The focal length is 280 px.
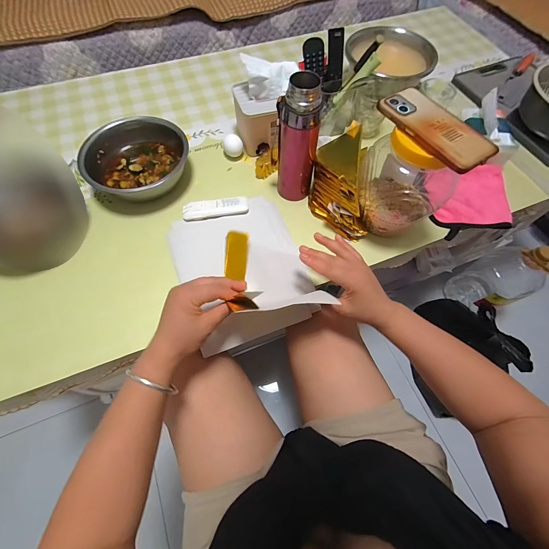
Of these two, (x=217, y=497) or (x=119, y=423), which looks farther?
(x=217, y=497)

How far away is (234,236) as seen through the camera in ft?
1.421

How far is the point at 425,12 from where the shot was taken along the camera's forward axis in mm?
866

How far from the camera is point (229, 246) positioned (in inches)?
16.76

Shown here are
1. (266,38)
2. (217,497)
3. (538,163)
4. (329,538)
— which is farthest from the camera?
(266,38)

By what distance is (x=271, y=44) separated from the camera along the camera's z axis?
0.809m

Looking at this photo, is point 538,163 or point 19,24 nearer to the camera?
point 538,163

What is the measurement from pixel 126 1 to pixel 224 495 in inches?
59.81

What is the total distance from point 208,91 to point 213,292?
2.047 ft

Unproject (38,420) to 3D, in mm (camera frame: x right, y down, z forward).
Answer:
(-786, 486, 927)

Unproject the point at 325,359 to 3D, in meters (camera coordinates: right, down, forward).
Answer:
(0.086, 0.144, 0.473)

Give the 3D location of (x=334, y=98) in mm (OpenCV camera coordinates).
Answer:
(127, -370, 583)

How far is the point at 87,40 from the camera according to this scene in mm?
976

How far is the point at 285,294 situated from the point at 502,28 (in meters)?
1.400

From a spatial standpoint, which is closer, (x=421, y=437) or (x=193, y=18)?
(x=421, y=437)

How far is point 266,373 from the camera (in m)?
0.896

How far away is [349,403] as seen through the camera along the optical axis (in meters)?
0.448

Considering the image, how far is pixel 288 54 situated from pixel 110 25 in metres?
0.688

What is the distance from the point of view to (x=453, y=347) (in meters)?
0.372

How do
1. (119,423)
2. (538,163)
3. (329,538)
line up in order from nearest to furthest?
(329,538) → (119,423) → (538,163)

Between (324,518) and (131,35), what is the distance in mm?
1453

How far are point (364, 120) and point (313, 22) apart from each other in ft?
3.018

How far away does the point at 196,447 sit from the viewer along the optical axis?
1.345 feet
